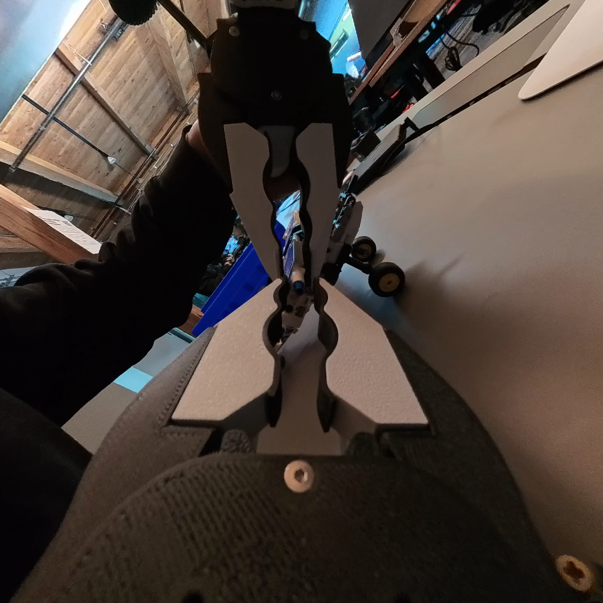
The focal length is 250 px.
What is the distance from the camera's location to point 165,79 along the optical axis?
4458mm

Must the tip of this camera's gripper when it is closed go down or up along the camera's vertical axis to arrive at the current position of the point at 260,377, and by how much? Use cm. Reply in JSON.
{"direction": "down", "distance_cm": 3.7}

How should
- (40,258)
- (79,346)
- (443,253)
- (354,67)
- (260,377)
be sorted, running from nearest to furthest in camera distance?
(260,377), (443,253), (79,346), (40,258), (354,67)

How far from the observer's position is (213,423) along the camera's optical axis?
6.3 cm

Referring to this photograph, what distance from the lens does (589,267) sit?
0.123 meters

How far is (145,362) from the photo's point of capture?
4292 mm

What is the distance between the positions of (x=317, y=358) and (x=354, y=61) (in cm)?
664.1

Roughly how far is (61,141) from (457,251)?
5.231 meters

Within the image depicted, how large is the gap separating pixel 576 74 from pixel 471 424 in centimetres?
31.9

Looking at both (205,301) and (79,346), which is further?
(205,301)

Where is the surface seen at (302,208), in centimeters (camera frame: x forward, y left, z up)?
(16.0, -0.1, 5.9)

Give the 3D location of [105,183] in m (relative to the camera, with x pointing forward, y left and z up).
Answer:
(4.886, 3.794, 2.278)

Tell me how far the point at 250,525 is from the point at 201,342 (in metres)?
0.056

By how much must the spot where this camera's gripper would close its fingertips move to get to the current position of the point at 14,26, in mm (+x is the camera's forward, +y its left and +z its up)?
(1394, 1752, 1664)

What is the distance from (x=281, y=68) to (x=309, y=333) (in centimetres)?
25.0

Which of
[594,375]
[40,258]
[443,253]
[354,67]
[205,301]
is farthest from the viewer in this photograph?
[354,67]

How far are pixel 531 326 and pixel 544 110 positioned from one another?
219mm

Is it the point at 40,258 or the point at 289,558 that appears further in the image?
the point at 40,258

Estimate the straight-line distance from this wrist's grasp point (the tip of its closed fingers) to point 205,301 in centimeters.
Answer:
422.6

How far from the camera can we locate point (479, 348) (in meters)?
0.142

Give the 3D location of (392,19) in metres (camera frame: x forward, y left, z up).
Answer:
(0.265, -0.095, 0.296)

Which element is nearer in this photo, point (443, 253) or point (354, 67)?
point (443, 253)

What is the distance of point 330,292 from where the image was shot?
0.117 m

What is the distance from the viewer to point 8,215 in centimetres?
151.1

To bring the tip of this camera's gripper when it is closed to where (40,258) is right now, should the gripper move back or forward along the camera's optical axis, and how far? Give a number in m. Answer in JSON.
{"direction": "forward", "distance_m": 4.216}

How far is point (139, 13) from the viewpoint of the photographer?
1.295 metres

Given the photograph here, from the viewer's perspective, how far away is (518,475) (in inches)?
3.96
